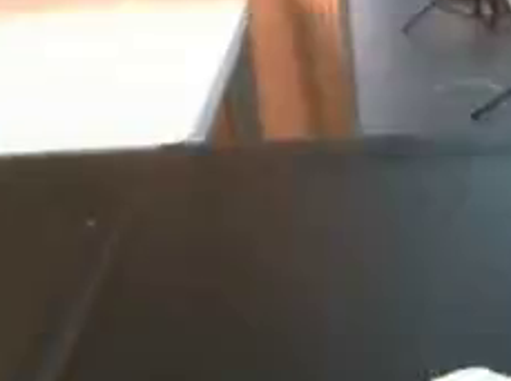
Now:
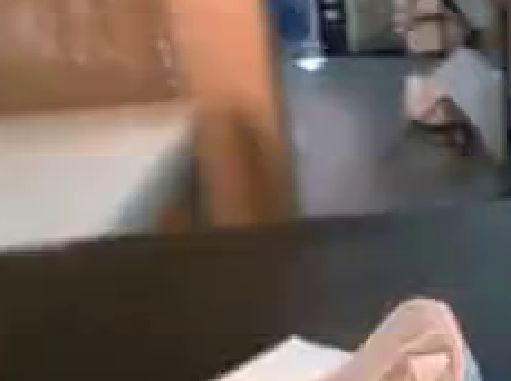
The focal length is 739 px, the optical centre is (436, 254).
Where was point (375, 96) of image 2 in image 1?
out of view
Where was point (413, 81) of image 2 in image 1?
out of view
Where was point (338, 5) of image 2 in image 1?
out of view
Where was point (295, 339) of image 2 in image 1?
hidden
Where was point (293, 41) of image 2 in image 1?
out of view
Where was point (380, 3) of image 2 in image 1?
out of view
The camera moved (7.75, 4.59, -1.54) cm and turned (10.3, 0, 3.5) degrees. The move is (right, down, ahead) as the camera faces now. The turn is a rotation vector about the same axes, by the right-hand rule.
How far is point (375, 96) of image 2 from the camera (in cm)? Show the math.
Match in image 1: out of view, so can't triangulate
Depth ≈ 505.1 cm
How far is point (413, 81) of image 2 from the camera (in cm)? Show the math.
Match in image 1: out of view, so can't triangulate
Depth ≈ 420.1 cm
